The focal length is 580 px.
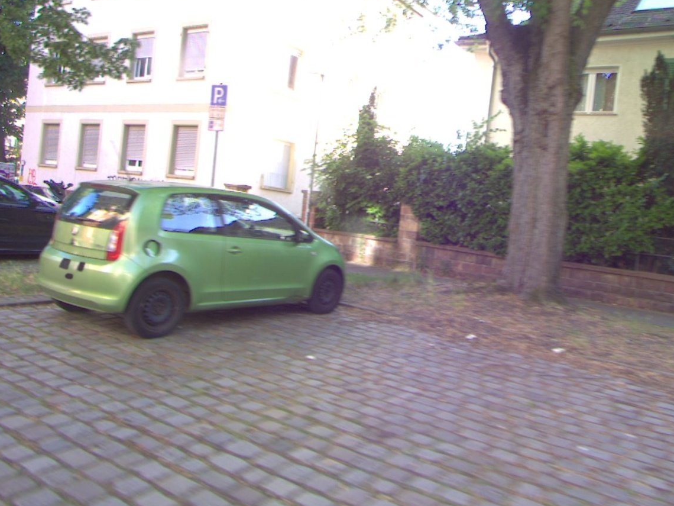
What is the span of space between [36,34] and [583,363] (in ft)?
25.8

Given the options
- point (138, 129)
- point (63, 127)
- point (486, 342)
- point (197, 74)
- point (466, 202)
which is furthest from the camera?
point (63, 127)

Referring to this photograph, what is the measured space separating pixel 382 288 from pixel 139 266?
14.7 feet

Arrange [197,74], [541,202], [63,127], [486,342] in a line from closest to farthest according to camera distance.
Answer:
[486,342]
[541,202]
[197,74]
[63,127]

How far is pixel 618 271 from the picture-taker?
10629 mm

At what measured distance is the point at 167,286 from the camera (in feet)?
19.5

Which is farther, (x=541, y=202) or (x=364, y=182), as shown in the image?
(x=364, y=182)

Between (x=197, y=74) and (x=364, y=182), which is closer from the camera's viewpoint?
(x=364, y=182)

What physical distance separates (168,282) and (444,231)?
8325mm

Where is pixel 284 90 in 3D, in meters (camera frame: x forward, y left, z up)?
(19.60, 1.67, 5.16)

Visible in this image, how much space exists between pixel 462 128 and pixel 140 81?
1208 cm

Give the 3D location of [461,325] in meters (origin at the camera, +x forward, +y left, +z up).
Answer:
(7.35, -1.60, -0.90)

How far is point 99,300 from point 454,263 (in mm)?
8755

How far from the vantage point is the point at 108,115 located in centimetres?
2203

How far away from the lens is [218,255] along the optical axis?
6371 mm

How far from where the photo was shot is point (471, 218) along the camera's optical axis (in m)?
12.7

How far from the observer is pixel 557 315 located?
7545 mm

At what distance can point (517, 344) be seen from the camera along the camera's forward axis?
6638 millimetres

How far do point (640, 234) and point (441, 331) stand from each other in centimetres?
560

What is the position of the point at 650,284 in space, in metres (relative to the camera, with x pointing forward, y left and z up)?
(10.29, -5.89, -0.58)

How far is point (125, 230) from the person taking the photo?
5.73 meters

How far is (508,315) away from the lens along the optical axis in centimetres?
763
